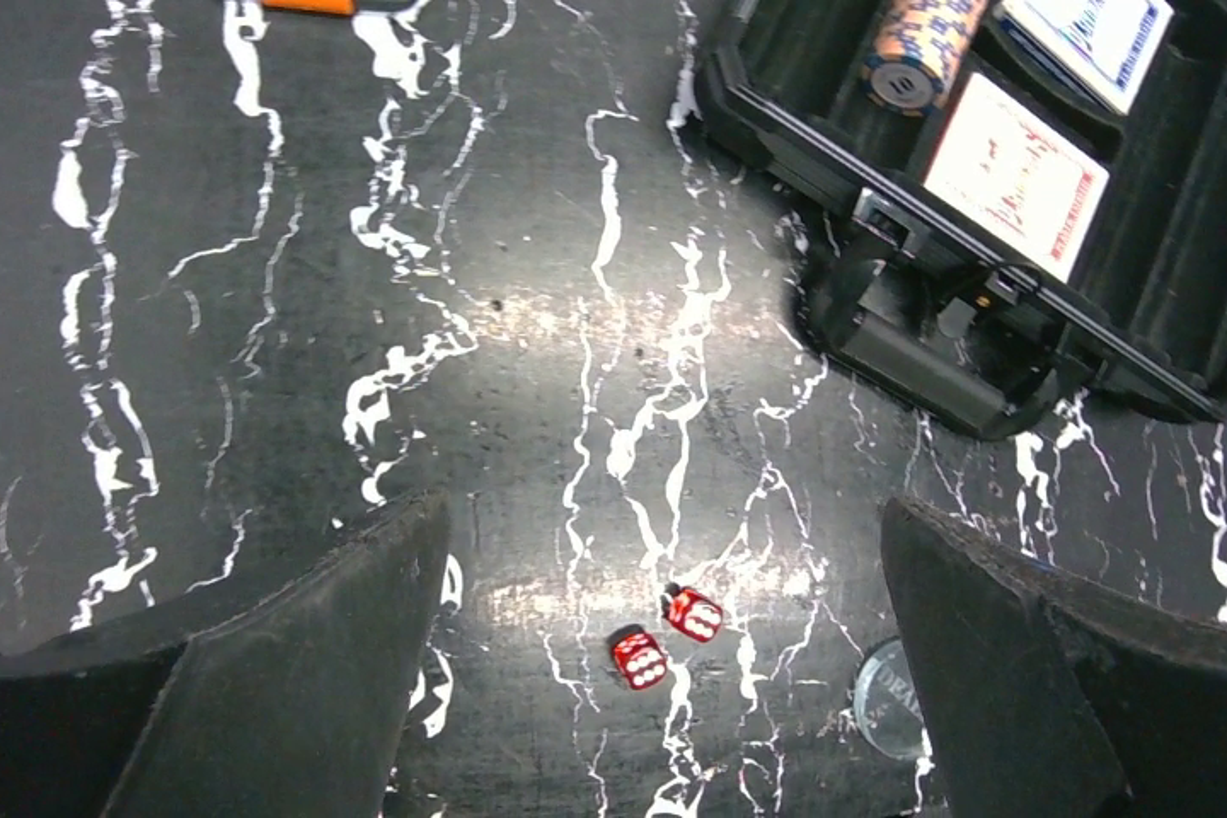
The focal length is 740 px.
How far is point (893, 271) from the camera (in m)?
0.366
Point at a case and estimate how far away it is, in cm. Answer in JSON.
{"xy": [980, 336], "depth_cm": 38.1}
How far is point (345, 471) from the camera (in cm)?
29.0
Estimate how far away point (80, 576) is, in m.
0.264
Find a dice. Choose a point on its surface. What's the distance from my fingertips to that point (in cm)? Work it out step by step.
Where the fingertips would meet: pixel (661, 504), depth: about 14.9 cm
Dice: pixel (694, 614), depth: about 31.7 cm
Ahead = object depth - fingertip depth = 31.7 - 14.9 = 16.8 cm
Right of the fingertips: about 1.1 cm
Down from the fingertips: about 6.7 cm
Straight-line distance = sqrt(ahead^2 + right^2 + down^2) = sqrt(16.8^2 + 1.1^2 + 6.7^2) = 18.1 cm
